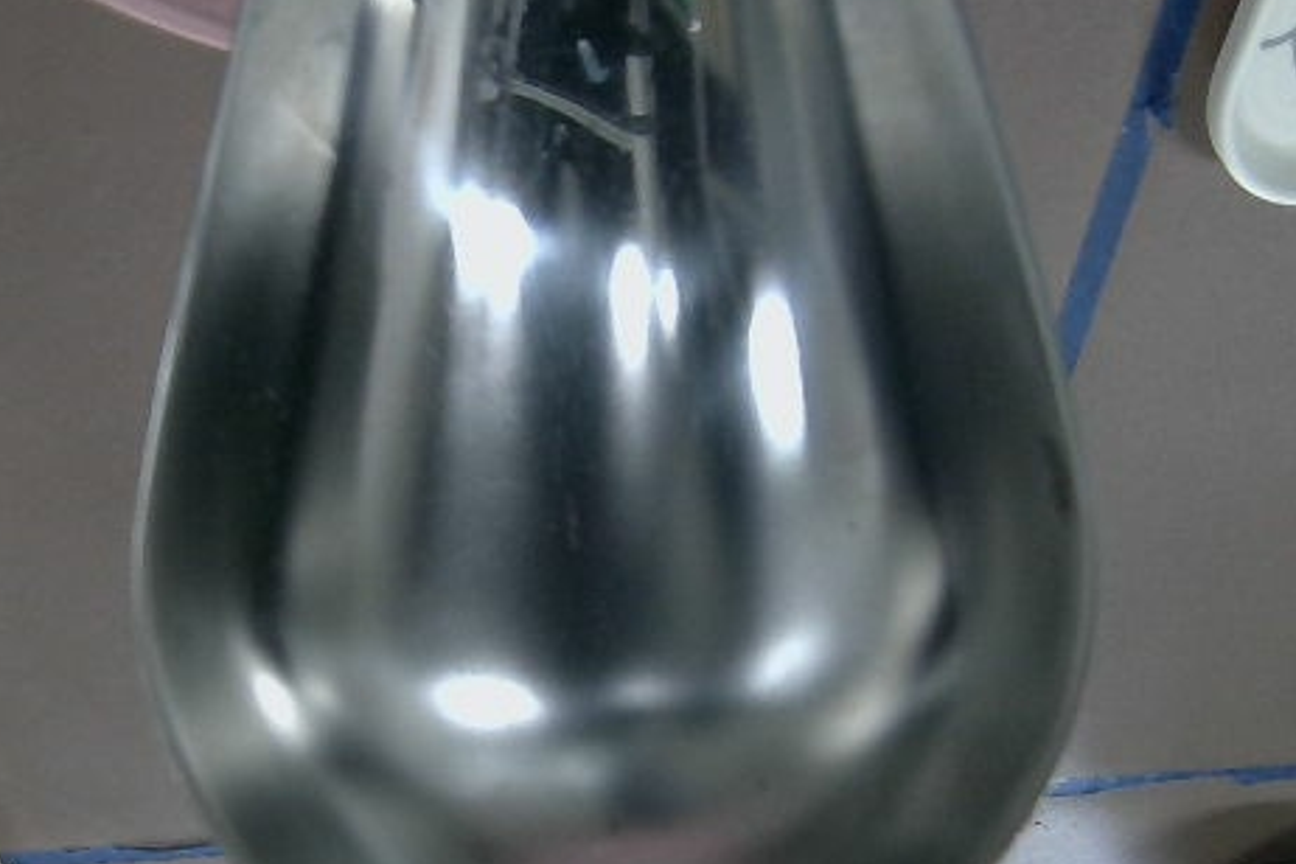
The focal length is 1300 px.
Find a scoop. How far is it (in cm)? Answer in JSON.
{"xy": [615, 542], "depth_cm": 8.9}
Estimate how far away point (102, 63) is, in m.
0.286
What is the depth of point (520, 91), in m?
0.089
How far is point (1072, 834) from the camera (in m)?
0.520
